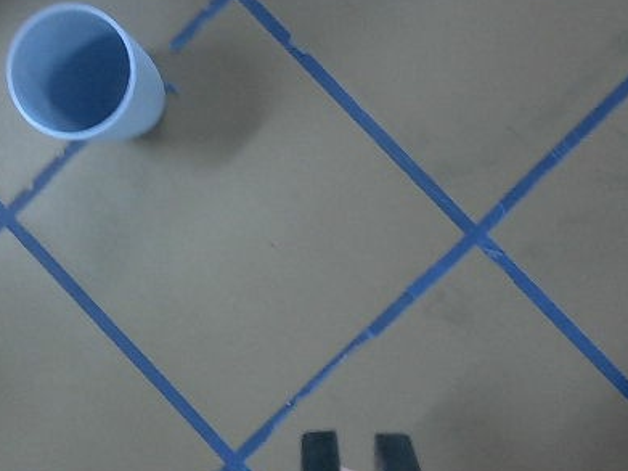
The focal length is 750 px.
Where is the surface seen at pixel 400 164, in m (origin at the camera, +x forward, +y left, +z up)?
(0.532, -0.062, 0.050)

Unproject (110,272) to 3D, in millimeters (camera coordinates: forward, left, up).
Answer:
(550, 150, -27)

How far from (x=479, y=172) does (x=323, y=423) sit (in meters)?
0.211

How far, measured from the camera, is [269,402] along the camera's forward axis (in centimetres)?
54.4

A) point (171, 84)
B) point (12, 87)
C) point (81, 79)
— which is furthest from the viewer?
point (171, 84)

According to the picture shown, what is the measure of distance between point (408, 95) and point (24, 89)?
0.257m

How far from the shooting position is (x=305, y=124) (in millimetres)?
537

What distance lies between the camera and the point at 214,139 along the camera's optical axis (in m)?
0.542

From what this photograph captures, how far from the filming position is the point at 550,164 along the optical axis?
525mm

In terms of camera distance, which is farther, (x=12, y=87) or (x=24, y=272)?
(x=24, y=272)

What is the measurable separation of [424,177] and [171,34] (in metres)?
0.213

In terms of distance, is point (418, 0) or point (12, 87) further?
point (418, 0)

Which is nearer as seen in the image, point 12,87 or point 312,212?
point 12,87

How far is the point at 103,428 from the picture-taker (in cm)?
55.3

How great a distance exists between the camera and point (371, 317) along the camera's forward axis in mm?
537

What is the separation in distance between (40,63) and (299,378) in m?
0.276

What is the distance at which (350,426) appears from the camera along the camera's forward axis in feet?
1.771

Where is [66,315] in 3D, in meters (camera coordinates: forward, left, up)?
(0.553, 0.183, -0.060)

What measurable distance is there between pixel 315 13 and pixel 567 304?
10.74 inches

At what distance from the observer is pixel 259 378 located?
1.784 ft

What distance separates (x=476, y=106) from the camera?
528 mm

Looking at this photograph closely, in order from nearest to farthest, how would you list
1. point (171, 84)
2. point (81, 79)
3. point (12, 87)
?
point (12, 87) → point (81, 79) → point (171, 84)

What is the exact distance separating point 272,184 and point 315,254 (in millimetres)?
60
